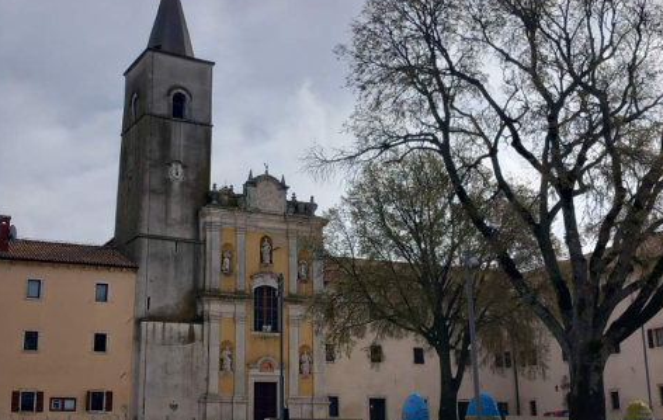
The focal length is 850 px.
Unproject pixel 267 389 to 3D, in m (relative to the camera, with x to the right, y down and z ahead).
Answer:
(-3.58, 10.03, 47.41)

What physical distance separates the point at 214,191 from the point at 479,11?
26323 mm

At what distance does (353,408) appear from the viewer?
5072cm

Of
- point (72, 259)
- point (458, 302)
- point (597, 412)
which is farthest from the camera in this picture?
point (72, 259)

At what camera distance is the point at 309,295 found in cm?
4580

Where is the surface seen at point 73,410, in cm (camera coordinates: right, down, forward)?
(-1306, 1017, 4264)

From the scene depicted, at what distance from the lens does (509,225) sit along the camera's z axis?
82.3 feet

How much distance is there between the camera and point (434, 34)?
85.4 feet

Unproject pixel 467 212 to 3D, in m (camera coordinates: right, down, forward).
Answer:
(4.02, 0.09, 25.60)

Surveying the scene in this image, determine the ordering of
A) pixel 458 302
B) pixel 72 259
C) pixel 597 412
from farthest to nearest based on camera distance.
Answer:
1. pixel 72 259
2. pixel 458 302
3. pixel 597 412

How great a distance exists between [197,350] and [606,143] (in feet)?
94.0

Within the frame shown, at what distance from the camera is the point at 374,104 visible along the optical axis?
2644cm

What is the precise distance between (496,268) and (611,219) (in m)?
11.6

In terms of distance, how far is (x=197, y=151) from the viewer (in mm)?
49553

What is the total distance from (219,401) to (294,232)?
11.0 metres

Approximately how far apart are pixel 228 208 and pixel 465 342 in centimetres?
1752

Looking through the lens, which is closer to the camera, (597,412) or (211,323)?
(597,412)

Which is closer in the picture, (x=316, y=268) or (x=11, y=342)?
(x=11, y=342)

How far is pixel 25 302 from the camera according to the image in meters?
42.8

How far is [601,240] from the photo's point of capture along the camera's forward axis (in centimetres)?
2356

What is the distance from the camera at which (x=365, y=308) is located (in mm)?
36505

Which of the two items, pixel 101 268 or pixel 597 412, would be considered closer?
pixel 597 412

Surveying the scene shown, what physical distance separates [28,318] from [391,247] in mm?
19387
